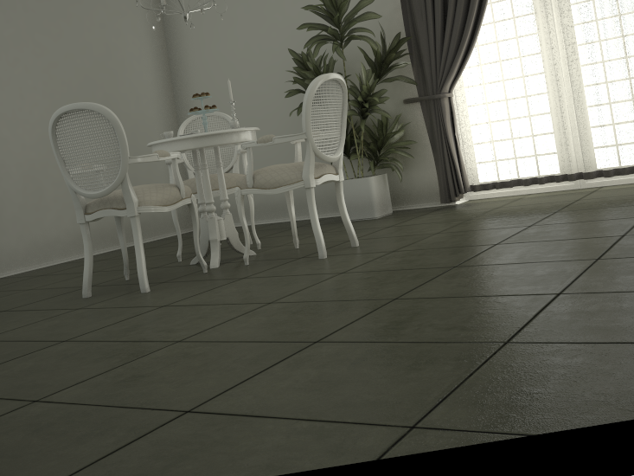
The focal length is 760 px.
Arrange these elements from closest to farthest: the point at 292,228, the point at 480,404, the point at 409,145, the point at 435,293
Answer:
the point at 480,404
the point at 435,293
the point at 292,228
the point at 409,145

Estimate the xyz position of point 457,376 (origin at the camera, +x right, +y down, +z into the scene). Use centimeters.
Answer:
(34, 33, 192)

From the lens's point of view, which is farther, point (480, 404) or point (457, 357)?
point (457, 357)

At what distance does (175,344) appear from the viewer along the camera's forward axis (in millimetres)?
2746

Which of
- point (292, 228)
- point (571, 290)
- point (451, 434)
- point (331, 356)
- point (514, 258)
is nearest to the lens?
point (451, 434)

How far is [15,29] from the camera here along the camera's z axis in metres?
6.43

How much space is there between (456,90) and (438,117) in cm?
33

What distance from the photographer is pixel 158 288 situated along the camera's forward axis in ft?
13.8

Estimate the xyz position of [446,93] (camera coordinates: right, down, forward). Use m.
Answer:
(1.07, -1.18, 6.21)

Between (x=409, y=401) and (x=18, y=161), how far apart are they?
547 centimetres

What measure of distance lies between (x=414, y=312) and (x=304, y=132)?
6.23ft

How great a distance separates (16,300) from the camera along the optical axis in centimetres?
461

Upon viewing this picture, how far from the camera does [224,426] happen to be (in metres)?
1.81

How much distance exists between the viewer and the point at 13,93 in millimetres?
6392

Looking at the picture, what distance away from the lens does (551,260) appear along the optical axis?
3280 millimetres

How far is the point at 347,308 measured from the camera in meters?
2.93

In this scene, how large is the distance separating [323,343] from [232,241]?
2.65 m

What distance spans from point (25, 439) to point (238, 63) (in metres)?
6.09

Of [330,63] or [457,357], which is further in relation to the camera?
[330,63]

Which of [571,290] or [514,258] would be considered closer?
[571,290]

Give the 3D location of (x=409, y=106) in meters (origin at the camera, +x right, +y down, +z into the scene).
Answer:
(0.82, -1.17, 6.72)

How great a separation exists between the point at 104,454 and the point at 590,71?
16.8 ft

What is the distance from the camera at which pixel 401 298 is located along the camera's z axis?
297 cm
